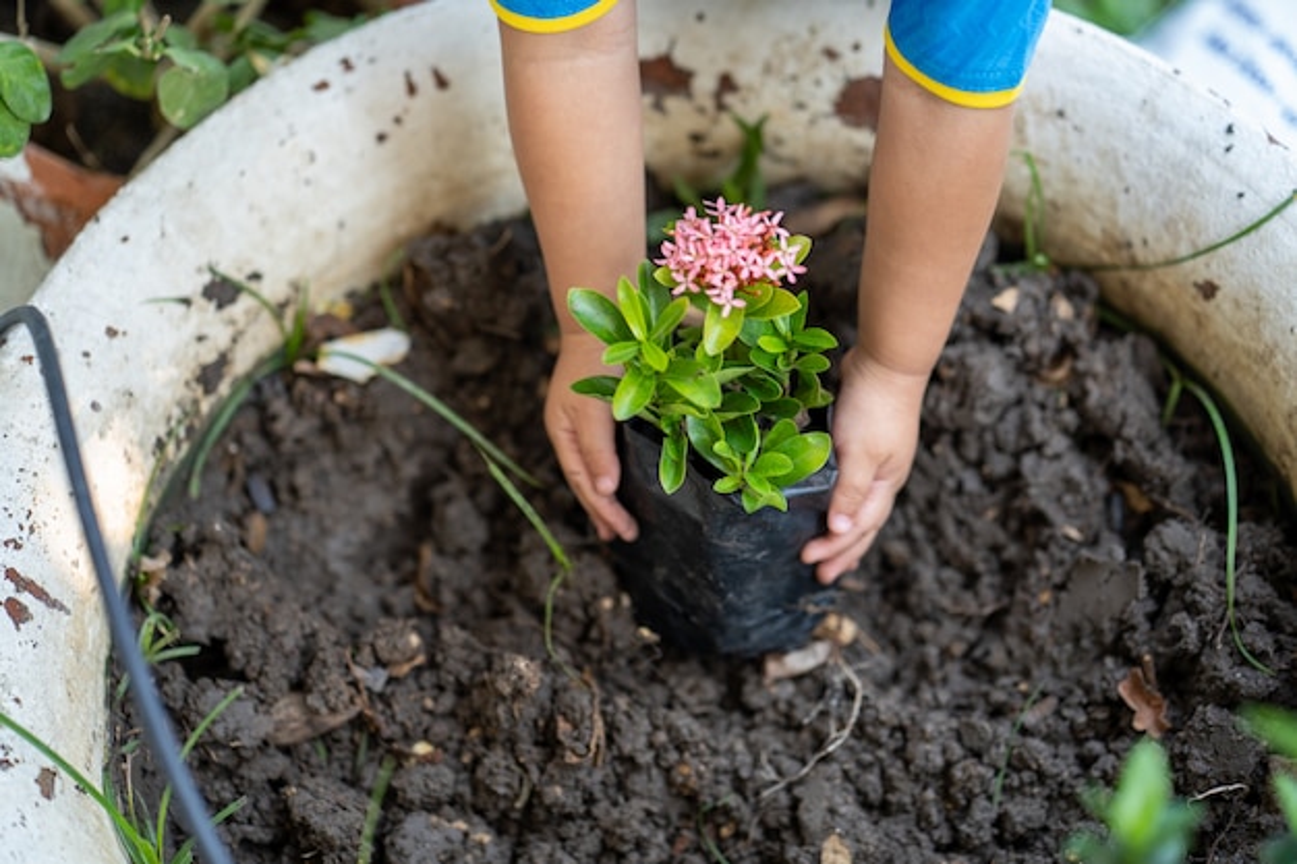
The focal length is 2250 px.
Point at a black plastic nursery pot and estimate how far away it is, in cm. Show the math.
Pixel: (719, 558)
Edge pixels: (620, 490), (815, 624)
Apparent size = sqrt((815 - 620)^2 + (624 - 490)^2) = 237 px
Real size: about 11.7 cm
Distance from the camera = focal length * real size / apparent size = 2250 * 11.7 / 237 = 111.1 cm
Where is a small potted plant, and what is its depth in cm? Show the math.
Pixel: (717, 432)
Edge pixels: (709, 204), (730, 651)
Apparent size = sqrt((730 - 709)^2 + (651 - 204)^2) = 447 px
Real size: about 20.1 cm
Distance from the camera = focal length * real size / apparent size = 2250 * 20.1 / 447 = 101.2 cm
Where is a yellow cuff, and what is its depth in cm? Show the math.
Pixel: (945, 90)
Edge pixels: (887, 54), (1003, 106)
Apparent size = sqrt((1003 - 887)^2 + (106 - 54)^2) = 127 px
Real size: about 5.6 cm
Distance from the camera = focal length * real size / apparent size = 2250 * 5.6 / 127 = 99.2 cm
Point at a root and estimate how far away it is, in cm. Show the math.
Pixel: (833, 734)
Edge pixels: (765, 798), (858, 676)
Apparent size = sqrt((858 - 765)^2 + (798 - 676)^2) = 153 px
Real size: about 7.7 cm
Distance from the camera = focal length * real size / apparent size = 2250 * 7.7 / 153 = 113.2 cm
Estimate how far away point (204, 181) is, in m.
1.14
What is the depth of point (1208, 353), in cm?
116.9
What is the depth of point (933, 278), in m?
1.06
